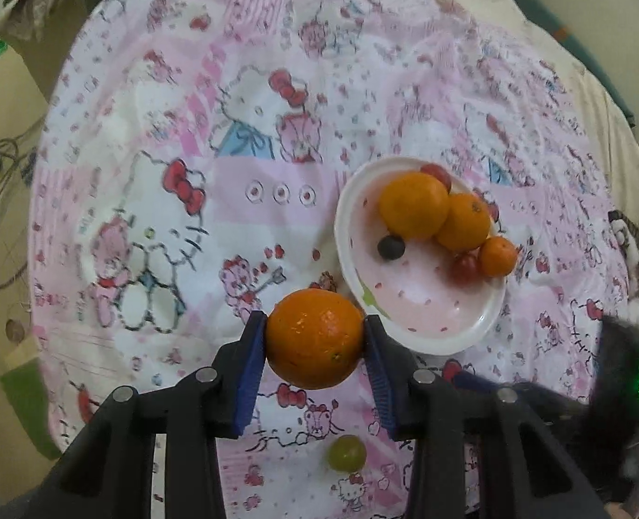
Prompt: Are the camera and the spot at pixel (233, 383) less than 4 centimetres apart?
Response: No.

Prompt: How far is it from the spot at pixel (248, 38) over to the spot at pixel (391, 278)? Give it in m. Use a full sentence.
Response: The segment joining the spot at pixel (248, 38) and the spot at pixel (391, 278) has a length of 0.330 metres.

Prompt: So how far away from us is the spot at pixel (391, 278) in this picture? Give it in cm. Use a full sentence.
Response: Seen from the camera, the spot at pixel (391, 278) lies at a depth of 25.6 centimetres.

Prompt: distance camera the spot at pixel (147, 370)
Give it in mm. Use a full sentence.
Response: From the lens, the spot at pixel (147, 370) is about 161 millimetres away.

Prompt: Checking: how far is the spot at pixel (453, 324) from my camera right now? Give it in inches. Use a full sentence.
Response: From where the picture was taken, the spot at pixel (453, 324) is about 9.8 inches away.

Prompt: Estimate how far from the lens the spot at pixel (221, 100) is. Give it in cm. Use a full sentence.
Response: The camera is separated from the spot at pixel (221, 100) by 23.7 centimetres.

